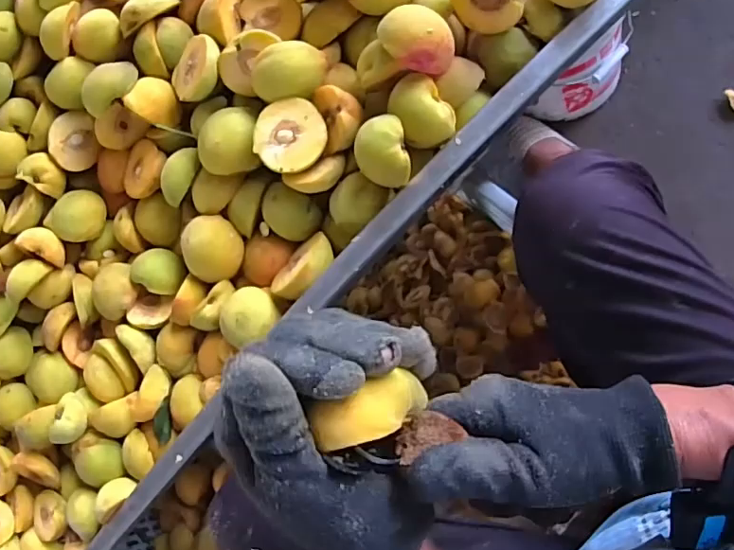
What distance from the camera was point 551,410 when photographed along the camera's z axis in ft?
0.844

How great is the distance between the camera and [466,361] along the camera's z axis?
2.290ft

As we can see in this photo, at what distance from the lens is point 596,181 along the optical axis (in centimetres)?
40.9

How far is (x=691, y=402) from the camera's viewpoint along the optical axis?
252 millimetres

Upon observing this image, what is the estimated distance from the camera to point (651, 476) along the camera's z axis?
0.240m

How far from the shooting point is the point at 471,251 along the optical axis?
74.8 cm

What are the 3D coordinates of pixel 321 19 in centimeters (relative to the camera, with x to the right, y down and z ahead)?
(-4.1, -23.1, 48.9)

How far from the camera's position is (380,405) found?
0.237 metres

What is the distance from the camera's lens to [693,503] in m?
0.266

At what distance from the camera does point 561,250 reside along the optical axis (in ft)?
1.312

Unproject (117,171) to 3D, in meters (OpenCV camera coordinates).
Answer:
(-0.260, -0.114, 0.565)

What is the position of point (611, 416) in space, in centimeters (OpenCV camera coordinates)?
(11.6, 6.5, 25.3)
